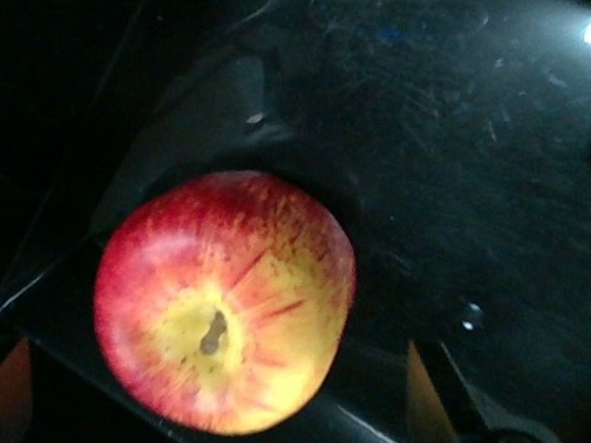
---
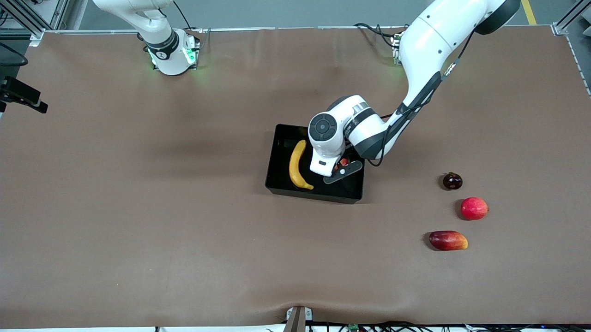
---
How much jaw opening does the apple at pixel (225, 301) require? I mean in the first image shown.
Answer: 0.066m
